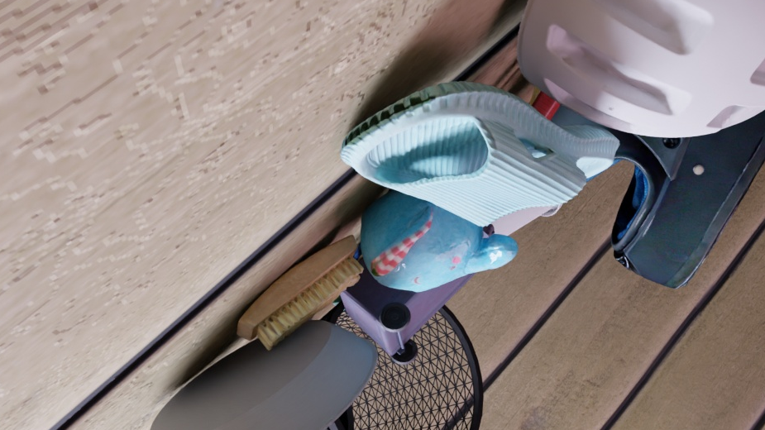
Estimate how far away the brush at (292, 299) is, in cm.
62.9
